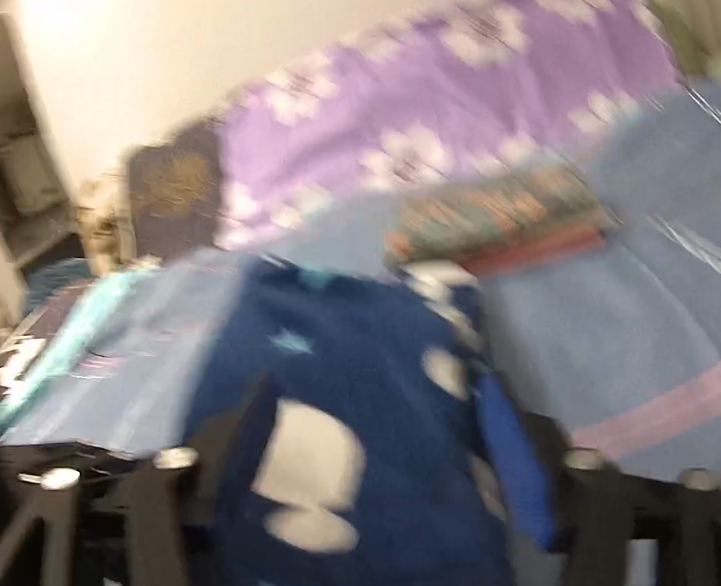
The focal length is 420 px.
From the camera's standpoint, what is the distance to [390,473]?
17.6cm

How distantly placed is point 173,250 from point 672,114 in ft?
4.846

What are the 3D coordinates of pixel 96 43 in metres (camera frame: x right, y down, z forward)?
(-1.230, -1.109, 1.383)

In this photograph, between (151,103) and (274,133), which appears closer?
(274,133)

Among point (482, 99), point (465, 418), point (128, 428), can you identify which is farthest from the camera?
point (482, 99)

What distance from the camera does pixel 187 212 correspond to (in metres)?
1.361

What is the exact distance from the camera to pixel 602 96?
0.913 m

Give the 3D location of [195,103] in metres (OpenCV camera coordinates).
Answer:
(-0.642, -0.714, 1.402)

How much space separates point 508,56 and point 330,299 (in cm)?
106.6

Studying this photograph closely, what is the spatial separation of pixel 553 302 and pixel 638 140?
514 millimetres

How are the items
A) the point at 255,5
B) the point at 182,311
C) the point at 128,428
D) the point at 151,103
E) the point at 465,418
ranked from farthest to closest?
the point at 151,103 > the point at 255,5 > the point at 182,311 > the point at 128,428 > the point at 465,418

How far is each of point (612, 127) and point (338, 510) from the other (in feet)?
2.688

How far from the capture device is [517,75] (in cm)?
99.0

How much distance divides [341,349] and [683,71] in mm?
1309

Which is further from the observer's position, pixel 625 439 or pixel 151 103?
pixel 151 103

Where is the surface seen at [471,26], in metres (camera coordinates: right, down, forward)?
(0.321, -0.776, 1.017)

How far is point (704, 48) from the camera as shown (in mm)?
855

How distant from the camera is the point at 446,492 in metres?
0.166

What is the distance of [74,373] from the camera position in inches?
27.85

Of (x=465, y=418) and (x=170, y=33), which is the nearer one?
(x=465, y=418)

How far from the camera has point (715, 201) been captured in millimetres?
343

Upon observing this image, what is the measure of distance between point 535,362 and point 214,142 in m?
1.372

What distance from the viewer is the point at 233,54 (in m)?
1.292
